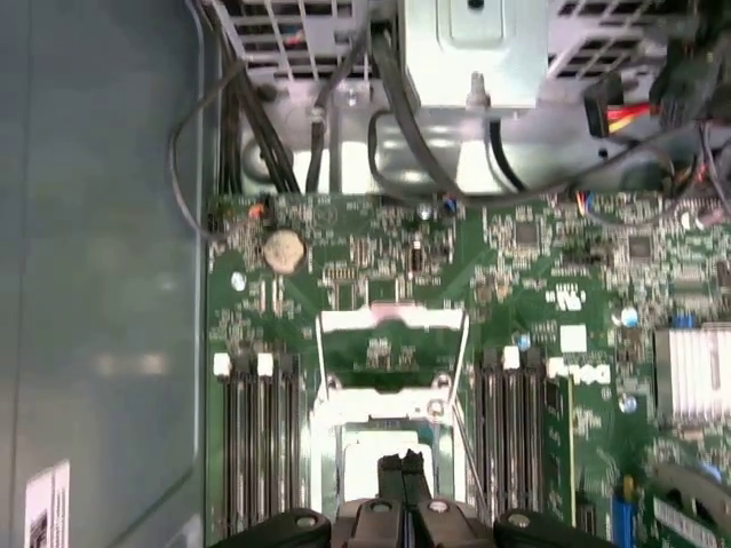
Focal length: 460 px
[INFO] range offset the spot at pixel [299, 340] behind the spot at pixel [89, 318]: 90 mm
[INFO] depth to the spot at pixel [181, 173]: 205 mm
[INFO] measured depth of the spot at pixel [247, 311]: 228 mm
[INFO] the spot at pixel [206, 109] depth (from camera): 230 mm
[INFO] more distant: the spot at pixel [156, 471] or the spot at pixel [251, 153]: the spot at pixel [251, 153]
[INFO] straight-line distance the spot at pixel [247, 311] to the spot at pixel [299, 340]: 30 mm
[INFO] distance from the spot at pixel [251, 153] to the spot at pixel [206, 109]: 32 mm
